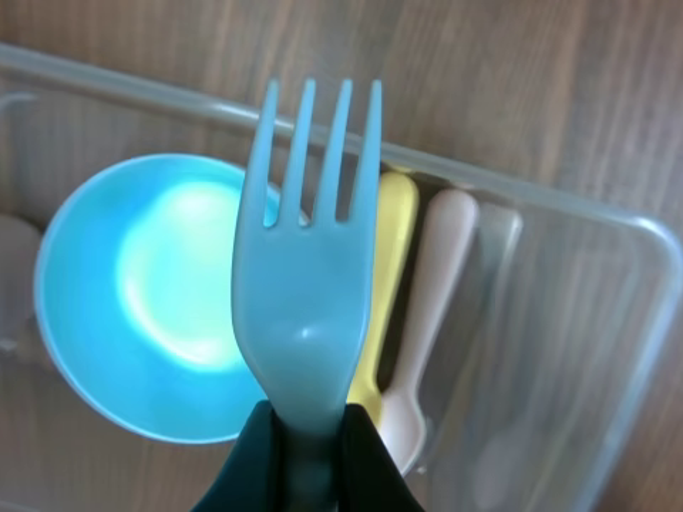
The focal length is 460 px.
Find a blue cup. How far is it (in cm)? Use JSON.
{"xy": [137, 248], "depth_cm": 22.2}
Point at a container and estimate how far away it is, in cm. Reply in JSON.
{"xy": [20, 118], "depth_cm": 23.7}
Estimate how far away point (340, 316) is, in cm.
8.6
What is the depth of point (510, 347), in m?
0.24
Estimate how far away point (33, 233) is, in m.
0.24
